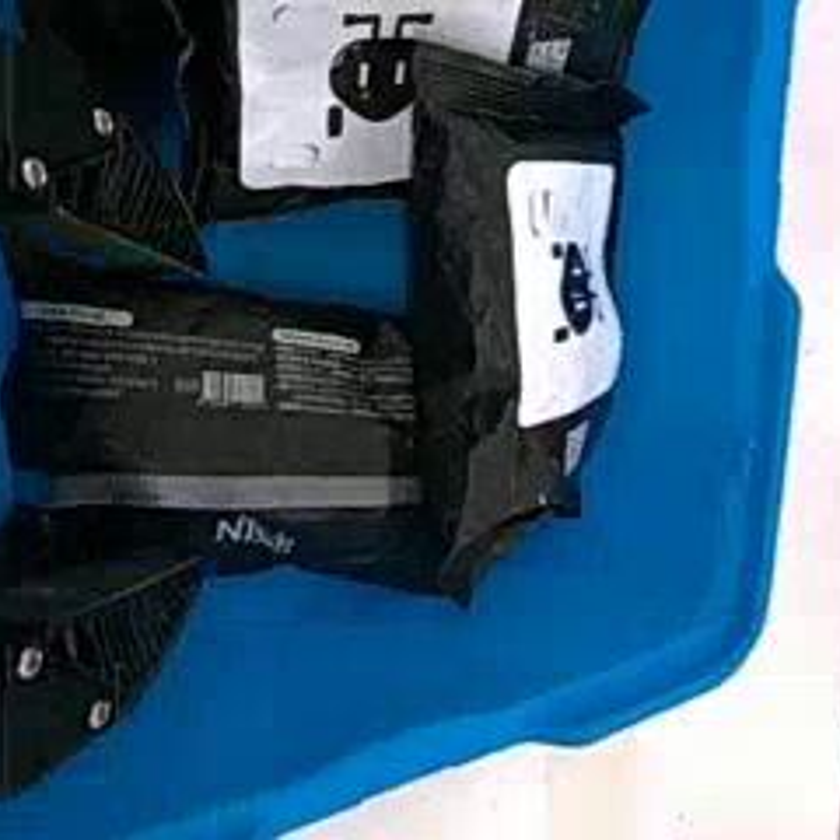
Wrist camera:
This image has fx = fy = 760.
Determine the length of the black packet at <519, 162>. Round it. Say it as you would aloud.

twelve centimetres

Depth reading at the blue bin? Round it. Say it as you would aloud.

twenty centimetres

